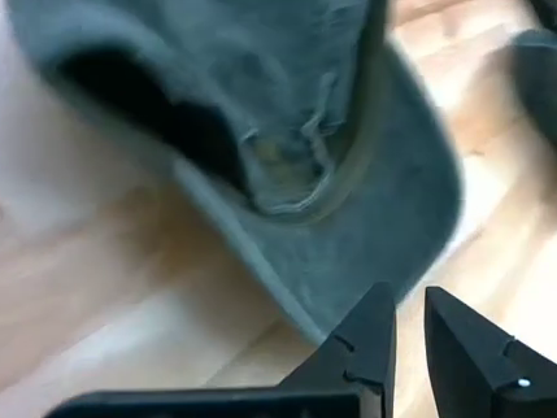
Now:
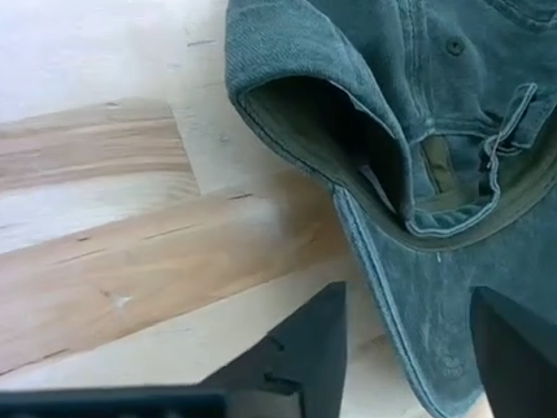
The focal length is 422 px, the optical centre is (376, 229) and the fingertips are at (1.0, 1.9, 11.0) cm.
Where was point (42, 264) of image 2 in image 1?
out of view
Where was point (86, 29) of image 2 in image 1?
out of view
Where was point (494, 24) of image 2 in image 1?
[278, 36]
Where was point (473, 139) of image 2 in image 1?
[295, 134]
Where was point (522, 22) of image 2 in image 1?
[303, 34]
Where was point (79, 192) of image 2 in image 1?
out of view
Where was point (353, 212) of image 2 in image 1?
[208, 190]
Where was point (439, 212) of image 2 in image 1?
[285, 197]
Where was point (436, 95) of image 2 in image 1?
[250, 102]
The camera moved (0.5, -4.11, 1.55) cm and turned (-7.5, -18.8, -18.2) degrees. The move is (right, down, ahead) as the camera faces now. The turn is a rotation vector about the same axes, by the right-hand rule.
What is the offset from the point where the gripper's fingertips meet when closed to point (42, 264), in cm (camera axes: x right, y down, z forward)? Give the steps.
Same point in image 1: out of view, so can't triangulate
Estimated depth ≈ 16.2 cm
Right of the camera ≈ -13.0 cm
Down from the camera ≈ 1.4 cm
From the fingertips = (right, down, depth) - fingertips = (-13.0, 1.4, 16.2) - (1.0, 1.9, 11.0) = (-14.0, -0.5, 5.2) cm
Between the fingers? no
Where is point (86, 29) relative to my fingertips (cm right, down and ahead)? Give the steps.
Same point in image 1: out of view, so can't triangulate
Estimated depth ≈ 16.7 cm
Right of the camera ≈ -11.7 cm
Down from the camera ≈ -8.0 cm
From the fingertips = (right, down, depth) - fingertips = (-11.7, -8.0, 16.7) - (1.0, 1.9, 11.0) = (-12.7, -9.9, 5.7) cm
Between the fingers? no
